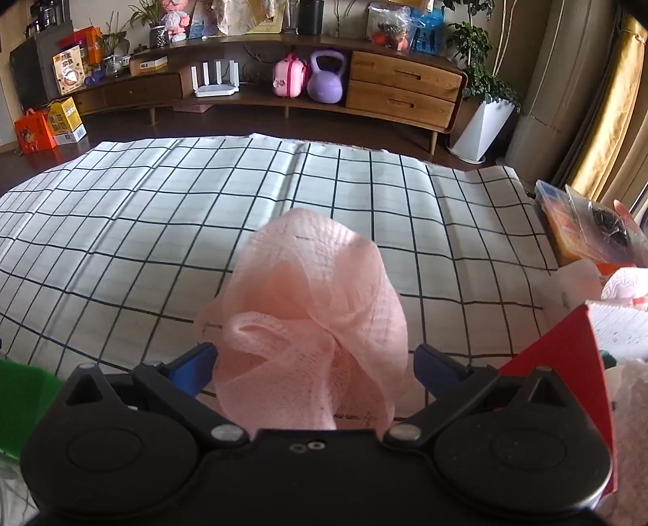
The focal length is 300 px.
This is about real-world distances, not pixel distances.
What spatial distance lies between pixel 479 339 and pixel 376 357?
0.14 metres

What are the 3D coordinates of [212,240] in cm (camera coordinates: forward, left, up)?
(23.7, 8.7, 2.8)

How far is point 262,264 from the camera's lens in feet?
0.40

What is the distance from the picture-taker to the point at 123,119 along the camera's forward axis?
1.41 m

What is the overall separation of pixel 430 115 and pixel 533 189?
659 mm

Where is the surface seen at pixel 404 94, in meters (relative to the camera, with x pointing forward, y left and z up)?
(1.103, -0.376, 0.786)

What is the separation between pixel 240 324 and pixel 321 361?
0.03 metres

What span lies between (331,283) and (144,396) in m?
0.08

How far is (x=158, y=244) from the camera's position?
232 mm

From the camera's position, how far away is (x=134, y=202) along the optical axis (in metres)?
0.26

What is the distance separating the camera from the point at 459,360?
186mm

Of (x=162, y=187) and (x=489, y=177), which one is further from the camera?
(x=489, y=177)

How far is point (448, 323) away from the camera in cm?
20.4

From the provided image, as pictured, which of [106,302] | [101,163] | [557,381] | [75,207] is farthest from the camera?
[101,163]

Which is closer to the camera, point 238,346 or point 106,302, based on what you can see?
point 238,346

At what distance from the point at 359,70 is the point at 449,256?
1173mm

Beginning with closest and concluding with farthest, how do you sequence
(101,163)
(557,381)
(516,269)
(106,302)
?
(557,381)
(106,302)
(516,269)
(101,163)

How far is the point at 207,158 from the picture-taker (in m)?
0.32

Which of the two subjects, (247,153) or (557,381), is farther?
(247,153)

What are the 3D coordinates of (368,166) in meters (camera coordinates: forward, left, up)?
(0.323, -0.057, 0.123)

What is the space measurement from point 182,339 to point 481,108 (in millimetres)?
1431

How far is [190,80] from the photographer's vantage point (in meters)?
1.21

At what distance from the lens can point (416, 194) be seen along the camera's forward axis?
0.30 meters
